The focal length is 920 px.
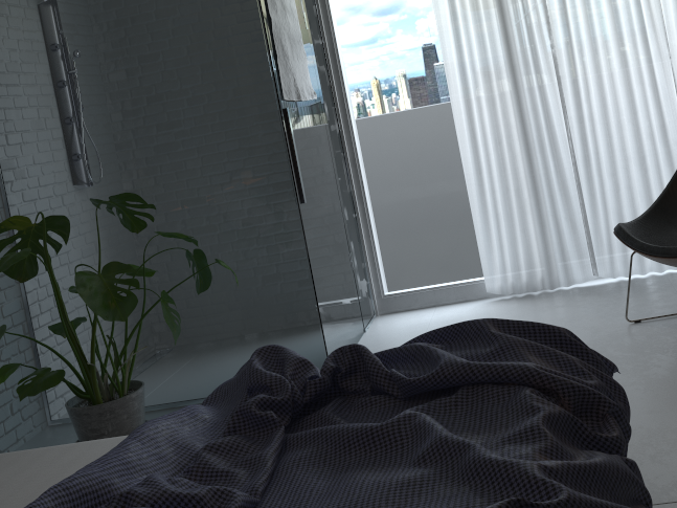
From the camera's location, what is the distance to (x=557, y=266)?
17.0 feet

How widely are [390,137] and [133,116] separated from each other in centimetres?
162

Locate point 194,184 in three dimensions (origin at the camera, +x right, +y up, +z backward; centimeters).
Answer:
(-66, 32, -430)

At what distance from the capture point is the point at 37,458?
106 inches

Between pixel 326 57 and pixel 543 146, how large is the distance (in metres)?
1.33

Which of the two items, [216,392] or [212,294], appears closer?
[216,392]

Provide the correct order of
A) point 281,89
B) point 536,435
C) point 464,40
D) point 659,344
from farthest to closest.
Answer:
point 464,40 > point 281,89 > point 659,344 > point 536,435

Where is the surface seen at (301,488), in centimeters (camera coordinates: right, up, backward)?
(-7, -45, -187)

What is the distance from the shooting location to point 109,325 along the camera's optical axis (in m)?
4.51

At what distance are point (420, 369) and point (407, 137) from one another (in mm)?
3253

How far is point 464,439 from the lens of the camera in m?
1.74

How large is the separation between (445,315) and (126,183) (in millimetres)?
1873

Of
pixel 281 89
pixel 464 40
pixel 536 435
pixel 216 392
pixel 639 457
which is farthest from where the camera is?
pixel 464 40

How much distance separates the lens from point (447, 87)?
17.1 ft

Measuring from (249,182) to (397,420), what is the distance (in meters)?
2.47

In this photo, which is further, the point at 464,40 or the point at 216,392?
the point at 464,40

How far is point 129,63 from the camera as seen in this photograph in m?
4.25

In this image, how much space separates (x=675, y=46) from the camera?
4.81 metres

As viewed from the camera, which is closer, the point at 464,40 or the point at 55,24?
the point at 55,24

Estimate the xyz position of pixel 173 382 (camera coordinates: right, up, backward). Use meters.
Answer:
(-0.76, -0.59, -4.50)

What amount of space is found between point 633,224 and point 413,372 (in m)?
2.44

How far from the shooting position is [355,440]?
1.95m

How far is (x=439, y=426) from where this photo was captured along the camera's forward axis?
6.00ft
